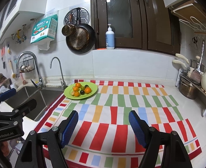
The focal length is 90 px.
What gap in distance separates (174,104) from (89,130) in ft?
1.57

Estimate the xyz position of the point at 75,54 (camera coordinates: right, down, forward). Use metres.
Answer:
(-0.206, -0.225, 0.595)

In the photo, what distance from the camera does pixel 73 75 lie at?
675 mm

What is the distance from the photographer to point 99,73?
63.7 cm

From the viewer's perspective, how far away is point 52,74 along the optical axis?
0.70 m

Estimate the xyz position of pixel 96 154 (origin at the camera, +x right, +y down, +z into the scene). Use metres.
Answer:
(-0.020, 0.209, 0.190)

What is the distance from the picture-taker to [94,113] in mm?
361

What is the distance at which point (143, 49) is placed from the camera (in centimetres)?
56.8

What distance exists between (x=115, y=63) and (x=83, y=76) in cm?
26.7

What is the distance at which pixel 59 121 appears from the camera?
0.32 metres

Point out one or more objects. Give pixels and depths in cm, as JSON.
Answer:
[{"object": "plate", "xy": [94, 91], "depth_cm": 50.1}]

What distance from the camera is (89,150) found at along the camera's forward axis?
0.20 metres

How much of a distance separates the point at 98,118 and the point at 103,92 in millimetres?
210

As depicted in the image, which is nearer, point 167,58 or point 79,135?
point 79,135

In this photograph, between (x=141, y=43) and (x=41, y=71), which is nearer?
(x=141, y=43)

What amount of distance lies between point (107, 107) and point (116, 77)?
0.953 feet

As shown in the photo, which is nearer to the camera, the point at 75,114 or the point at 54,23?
the point at 75,114

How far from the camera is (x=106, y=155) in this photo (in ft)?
0.61
